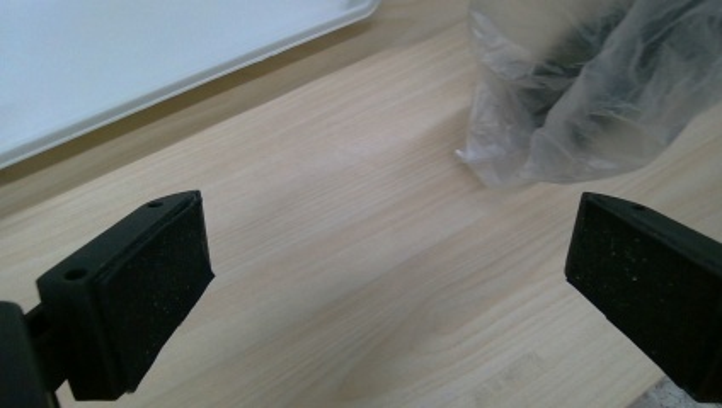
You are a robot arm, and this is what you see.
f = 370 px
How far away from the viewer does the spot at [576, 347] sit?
17.2 cm
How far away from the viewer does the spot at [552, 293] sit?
18.1 cm
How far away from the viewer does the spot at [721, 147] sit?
22.5 cm
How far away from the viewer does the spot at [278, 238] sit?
17.8 cm
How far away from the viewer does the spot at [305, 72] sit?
21.7 cm
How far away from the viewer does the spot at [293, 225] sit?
18.2 cm
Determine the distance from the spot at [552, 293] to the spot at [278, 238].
13.7 cm
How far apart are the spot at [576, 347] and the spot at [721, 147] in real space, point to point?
16.7 cm
